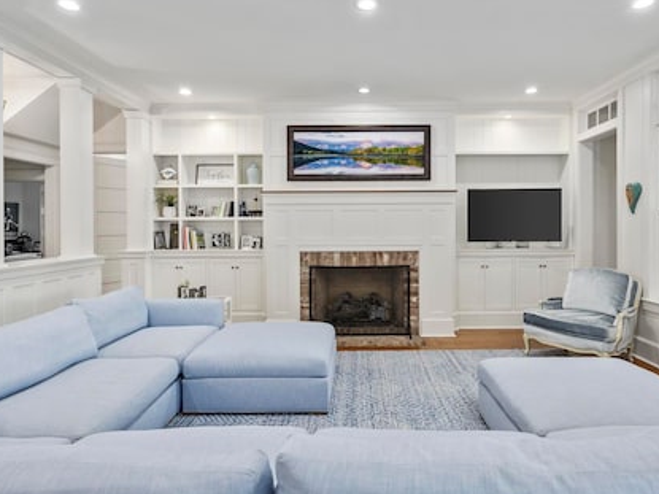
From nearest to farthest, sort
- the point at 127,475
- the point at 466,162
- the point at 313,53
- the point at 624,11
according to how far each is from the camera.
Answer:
1. the point at 127,475
2. the point at 624,11
3. the point at 313,53
4. the point at 466,162

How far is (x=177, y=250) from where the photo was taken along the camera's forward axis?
5.68 meters

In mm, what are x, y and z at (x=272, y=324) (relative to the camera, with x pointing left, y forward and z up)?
(453, 3858, -626)

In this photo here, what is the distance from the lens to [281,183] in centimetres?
534

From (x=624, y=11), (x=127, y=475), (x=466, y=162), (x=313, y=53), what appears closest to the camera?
(x=127, y=475)

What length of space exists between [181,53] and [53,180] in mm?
2949

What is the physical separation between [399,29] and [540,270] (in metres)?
3.41

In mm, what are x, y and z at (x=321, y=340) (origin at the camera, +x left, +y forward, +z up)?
(48, 3434, -676)

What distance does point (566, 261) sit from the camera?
5293 millimetres

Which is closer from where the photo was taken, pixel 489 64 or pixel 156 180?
pixel 489 64

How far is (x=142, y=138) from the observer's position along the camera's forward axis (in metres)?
5.48

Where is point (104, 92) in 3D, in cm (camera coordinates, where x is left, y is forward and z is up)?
(221, 470, 153)

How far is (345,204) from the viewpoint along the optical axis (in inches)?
204

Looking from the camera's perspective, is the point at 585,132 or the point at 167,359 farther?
the point at 585,132

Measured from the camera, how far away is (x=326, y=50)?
12.1 ft

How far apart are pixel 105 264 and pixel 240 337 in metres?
3.72

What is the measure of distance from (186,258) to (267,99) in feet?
6.85

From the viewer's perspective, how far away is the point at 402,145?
5185 millimetres

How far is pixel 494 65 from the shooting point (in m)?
4.02

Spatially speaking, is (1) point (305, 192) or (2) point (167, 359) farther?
(1) point (305, 192)

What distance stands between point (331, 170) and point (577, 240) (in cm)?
291

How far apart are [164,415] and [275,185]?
3.02 m

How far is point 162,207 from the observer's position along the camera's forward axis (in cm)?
583
